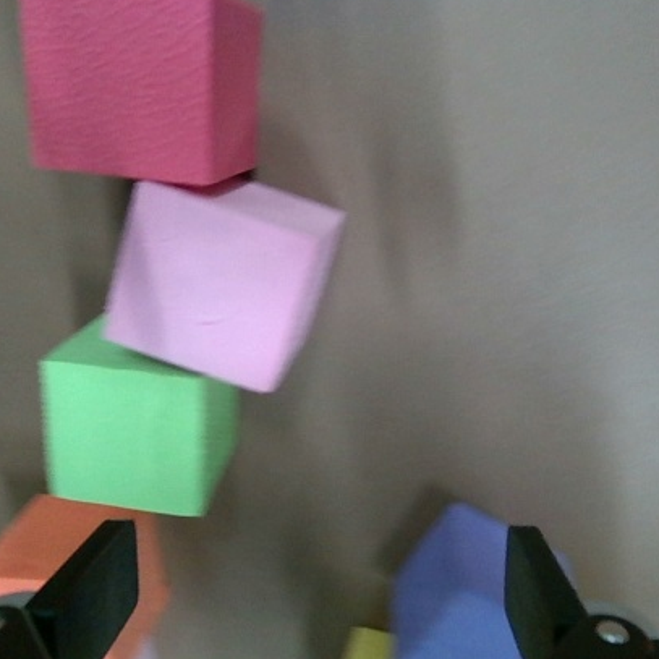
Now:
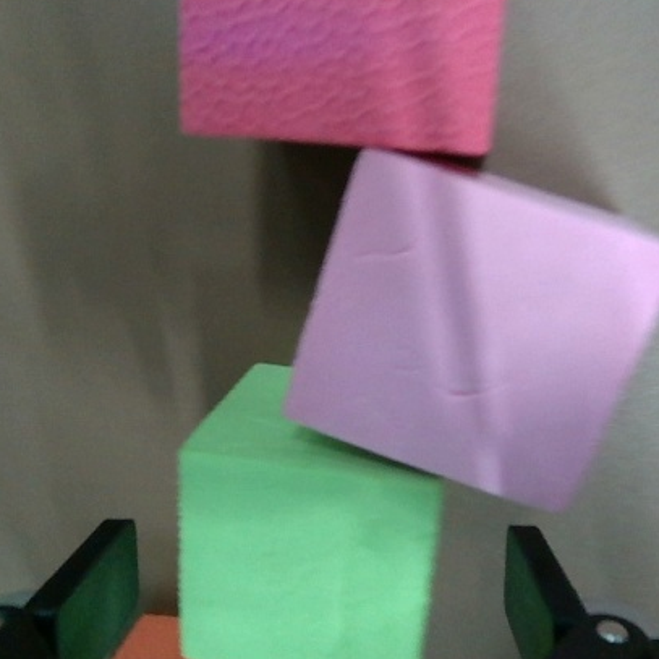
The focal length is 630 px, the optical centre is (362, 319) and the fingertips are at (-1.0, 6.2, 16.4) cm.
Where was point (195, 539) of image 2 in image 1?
[56, 417]
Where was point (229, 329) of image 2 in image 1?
[94, 279]
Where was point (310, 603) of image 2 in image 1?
[131, 454]
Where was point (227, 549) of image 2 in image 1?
[77, 423]
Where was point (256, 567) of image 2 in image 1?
[96, 433]
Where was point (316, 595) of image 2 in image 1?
[135, 449]
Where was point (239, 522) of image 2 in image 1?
[83, 405]
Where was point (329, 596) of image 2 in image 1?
[143, 450]
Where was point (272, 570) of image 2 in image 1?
[107, 434]
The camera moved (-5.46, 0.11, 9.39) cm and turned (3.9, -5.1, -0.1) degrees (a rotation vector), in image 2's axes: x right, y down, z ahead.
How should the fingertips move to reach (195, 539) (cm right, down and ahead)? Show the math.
Same point in image 1: (56, 417)
Lens distortion: small
Corrected for the turn = (56, 417) rotated by (-3.9, 5.1, 0.1) degrees = (119, 456)
Disparity in y = 456 - 539 = -83 px
Pixels from centre = 456 - 319 = 137 px
Depth = (focal length · move down - pixels from centre · move ahead) / disparity = (630 · 0.11 - 137 · 9.39) / (-83) = (69.3 - 1286.43) / (-83) = -1217.13 / (-83) = 14.7 cm
Right of the camera = (x - centre x) · depth / focal length = (195 - 362) · 14.7 / 630 = -3.9 cm
Down from the camera = (y - centre y) · depth / focal length = (539 - 319) · 14.7 / 630 = 5.1 cm
Offset = (right, down, depth) - fingertips = (-3.9, 5.1, 14.7) - (-1.0, 6.2, 16.4) = (-2.9, -1.1, -1.7) cm
Would closing now pinch that exact spot? maybe
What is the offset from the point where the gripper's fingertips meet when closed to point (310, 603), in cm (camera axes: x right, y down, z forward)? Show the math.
Same point in image 1: (131, 454)
Lens distortion: small
Corrected for the turn = (131, 454) rotated by (-3.9, 5.1, 0.1) degrees = (189, 495)
Disparity in x = 189 - 310 = -121 px
Pixels from centre = 189 - 362 = -173 px
Depth = (focal length · move right - pixels from centre · move ahead) / disparity = (630 · (-5.46) - (-173) · 9.39) / (-121) = (-3439.8 - (-1624.47)) / (-121) = -1815.33 / (-121) = 15.0 cm
Right of the camera = (x - centre x) · depth / focal length = (310 - 362) · 15.0 / 630 = -1.2 cm
Down from the camera = (y - centre y) · depth / focal length = (603 - 319) · 15.0 / 630 = 6.8 cm
Offset = (right, down, depth) - fingertips = (-1.2, 6.8, 15.0) - (-1.0, 6.2, 16.4) = (-0.2, 0.6, -1.4) cm
Would closing now pinch that exact spot? yes
